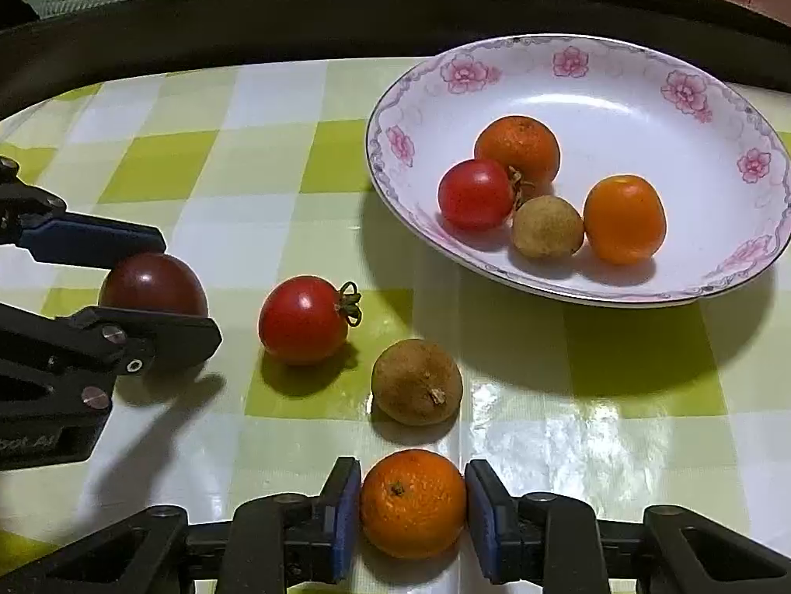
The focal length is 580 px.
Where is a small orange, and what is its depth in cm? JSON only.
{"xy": [411, 492], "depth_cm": 13.4}
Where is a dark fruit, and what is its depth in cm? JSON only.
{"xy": [151, 281], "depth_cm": 17.9}
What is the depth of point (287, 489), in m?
0.176
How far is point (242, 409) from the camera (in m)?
0.194
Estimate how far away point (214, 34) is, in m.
0.321
